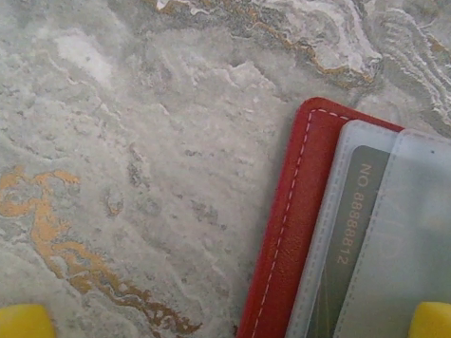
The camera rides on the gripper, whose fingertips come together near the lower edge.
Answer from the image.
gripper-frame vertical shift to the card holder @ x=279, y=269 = 10 millimeters up.
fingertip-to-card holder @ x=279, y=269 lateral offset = 13 millimeters to the right.
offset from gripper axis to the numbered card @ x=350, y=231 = 32 millimeters to the right, then 20 millimeters up.
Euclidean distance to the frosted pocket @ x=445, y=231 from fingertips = 62 millimeters.
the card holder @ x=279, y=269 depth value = 96 millimeters.
